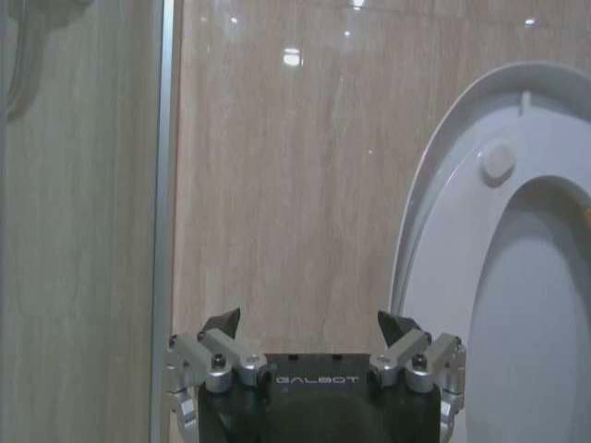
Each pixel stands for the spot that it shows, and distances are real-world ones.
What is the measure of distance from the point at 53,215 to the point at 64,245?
0.06 m

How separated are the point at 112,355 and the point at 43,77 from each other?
0.48 m

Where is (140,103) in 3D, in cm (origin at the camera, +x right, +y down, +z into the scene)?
(-34.2, -19.9, 64.0)

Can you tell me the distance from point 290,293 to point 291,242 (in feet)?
0.29

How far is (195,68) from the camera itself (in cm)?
69.1

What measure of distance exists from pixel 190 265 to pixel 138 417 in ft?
0.87

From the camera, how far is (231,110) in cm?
69.1

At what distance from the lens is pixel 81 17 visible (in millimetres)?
649

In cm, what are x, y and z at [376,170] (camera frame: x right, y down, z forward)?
(17.6, -9.7, 68.5)

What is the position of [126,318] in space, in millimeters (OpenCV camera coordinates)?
(-374, 149, 641)

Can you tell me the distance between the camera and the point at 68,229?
0.66 metres

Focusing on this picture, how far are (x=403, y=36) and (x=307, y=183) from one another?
334 millimetres

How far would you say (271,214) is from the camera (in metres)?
0.69

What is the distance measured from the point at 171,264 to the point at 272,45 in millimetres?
444

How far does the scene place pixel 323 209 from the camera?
0.69m

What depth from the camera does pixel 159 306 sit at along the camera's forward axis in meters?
0.66

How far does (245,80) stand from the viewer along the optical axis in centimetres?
69.1

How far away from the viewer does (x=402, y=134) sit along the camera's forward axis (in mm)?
683
